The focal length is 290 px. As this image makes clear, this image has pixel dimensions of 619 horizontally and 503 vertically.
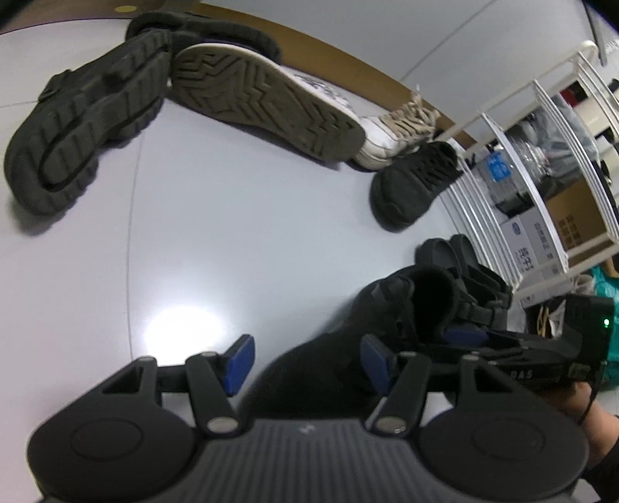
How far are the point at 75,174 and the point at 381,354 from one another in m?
0.291

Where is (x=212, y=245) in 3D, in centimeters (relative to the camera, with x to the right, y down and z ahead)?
(-9.8, -2.8, 28.0)

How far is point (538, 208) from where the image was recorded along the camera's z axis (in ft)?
1.486

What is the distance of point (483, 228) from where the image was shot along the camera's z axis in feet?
2.301

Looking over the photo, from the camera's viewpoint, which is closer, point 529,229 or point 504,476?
point 504,476

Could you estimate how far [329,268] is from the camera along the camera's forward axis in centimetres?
35.1

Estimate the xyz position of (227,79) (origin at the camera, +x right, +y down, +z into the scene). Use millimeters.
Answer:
(-102, -247, 293)

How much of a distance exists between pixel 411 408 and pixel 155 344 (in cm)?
22.0

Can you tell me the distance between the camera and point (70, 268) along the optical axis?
7.60 inches

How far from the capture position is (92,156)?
0.207m

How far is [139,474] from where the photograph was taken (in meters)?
0.039

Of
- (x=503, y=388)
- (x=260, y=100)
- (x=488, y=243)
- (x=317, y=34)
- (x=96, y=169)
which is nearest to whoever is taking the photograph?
(x=503, y=388)

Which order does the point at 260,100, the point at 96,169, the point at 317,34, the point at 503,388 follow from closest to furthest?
the point at 503,388 < the point at 96,169 < the point at 260,100 < the point at 317,34

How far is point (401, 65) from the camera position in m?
0.509

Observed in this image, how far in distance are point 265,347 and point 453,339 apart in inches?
8.37

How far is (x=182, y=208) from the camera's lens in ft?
0.906

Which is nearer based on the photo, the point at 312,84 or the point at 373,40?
the point at 312,84

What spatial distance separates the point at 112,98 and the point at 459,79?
2.519 ft

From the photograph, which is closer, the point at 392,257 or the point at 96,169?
the point at 96,169

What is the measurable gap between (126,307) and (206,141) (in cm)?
22.9

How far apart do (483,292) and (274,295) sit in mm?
358

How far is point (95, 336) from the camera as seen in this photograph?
189mm

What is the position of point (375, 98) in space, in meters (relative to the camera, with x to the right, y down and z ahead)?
(0.173, -0.444, 0.611)
